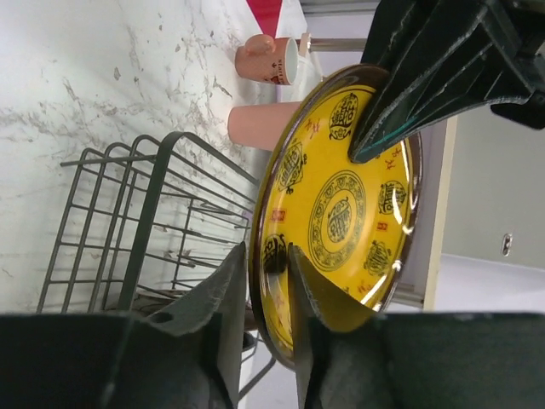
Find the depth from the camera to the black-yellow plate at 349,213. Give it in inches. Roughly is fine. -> 8 in
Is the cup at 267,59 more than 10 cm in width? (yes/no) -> no
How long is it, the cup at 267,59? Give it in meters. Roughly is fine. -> 0.10 m
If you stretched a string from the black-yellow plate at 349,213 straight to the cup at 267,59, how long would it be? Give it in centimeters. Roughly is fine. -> 37 cm
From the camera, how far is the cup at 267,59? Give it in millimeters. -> 490 mm
